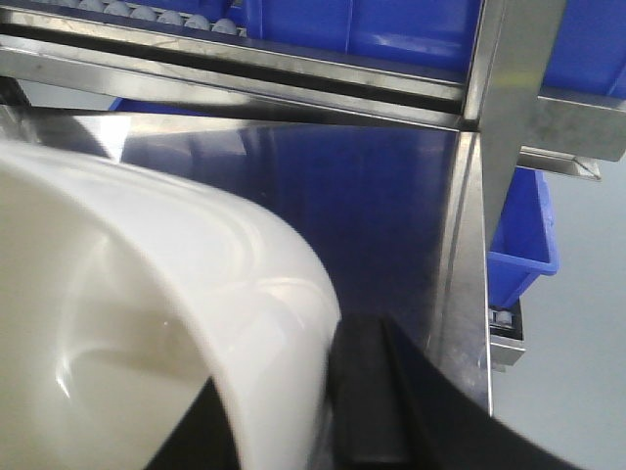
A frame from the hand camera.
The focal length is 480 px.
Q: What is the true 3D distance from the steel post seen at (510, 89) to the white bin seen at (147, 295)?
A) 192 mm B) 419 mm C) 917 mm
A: B
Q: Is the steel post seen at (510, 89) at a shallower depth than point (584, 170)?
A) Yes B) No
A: A
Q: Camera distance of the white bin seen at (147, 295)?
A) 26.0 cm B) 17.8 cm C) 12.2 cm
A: B
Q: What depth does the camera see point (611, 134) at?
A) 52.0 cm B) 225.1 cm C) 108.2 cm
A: A
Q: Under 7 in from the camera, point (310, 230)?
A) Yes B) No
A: B
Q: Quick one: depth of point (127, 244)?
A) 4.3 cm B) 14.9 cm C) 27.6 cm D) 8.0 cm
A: D
